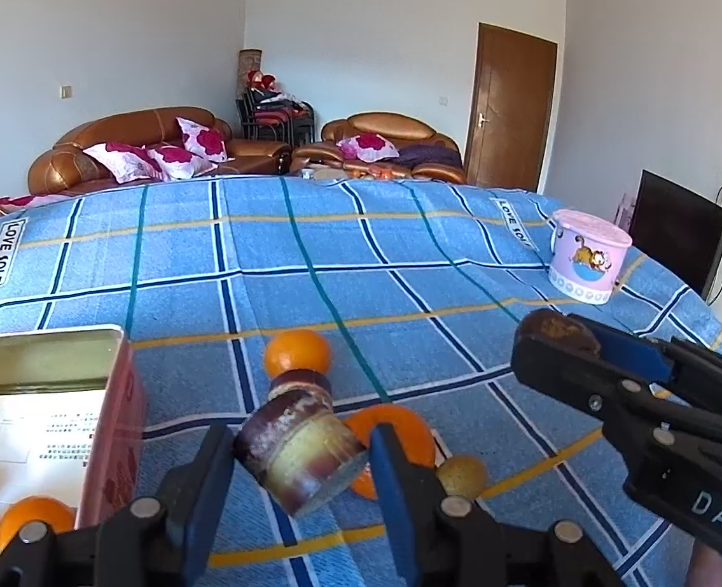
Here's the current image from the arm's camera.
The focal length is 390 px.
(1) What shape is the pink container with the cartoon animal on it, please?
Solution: It is roughly cylindrical, like a small bucket.
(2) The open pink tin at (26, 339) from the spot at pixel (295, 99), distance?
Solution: 4373 millimetres.
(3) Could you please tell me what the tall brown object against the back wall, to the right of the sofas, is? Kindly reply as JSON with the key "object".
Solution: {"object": "door"}
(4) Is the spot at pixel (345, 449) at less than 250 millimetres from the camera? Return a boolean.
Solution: True
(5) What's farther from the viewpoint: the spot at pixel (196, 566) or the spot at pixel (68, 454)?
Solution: The spot at pixel (68, 454).
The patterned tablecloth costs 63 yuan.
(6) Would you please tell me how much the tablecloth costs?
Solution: The tablecloth costs 63 yuan.
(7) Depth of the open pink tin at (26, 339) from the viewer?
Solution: 156 millimetres.
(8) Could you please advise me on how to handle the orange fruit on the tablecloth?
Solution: Grip gently, avoid squeezing
